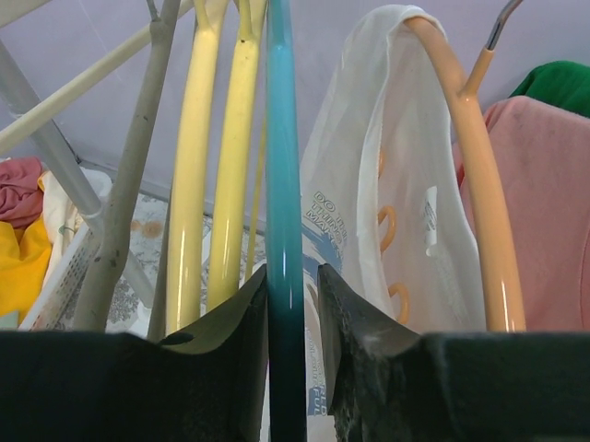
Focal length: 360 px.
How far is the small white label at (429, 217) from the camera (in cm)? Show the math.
Physical size ≈ 3.1 cm
Endpoints: (429, 188), (429, 255)
Apparent size = 255 − 188 = 67 px
Depth = focal length × physical size ÷ apparent size = 360 × 3.1 ÷ 67 = 16.7 cm
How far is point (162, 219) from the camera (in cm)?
67.6
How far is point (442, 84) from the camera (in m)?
0.15
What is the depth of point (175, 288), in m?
0.12
